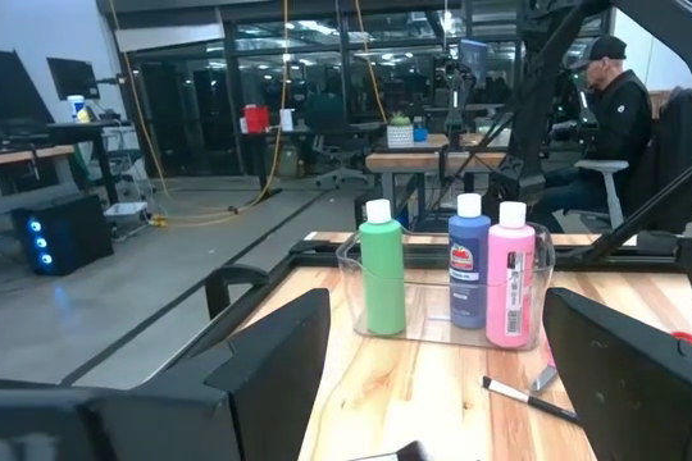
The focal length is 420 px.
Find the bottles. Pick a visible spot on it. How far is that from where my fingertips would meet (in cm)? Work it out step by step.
Where the fingertips would meet: pixel (445, 307), depth ~ 11.0 cm
Bottles: pixel (470, 261), depth ~ 48.6 cm
Ahead = object depth - fingertip depth = 48.6 - 11.0 = 37.6 cm
Right of the fingertips ~ 6.5 cm
Down from the fingertips ~ 1.3 cm
Distance = sqrt(ahead**2 + right**2 + down**2) = sqrt(37.6**2 + 6.5**2 + 1.3**2) = 38.2 cm
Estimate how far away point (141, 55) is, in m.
4.592
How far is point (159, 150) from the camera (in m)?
4.939
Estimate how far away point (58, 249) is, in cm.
279.6
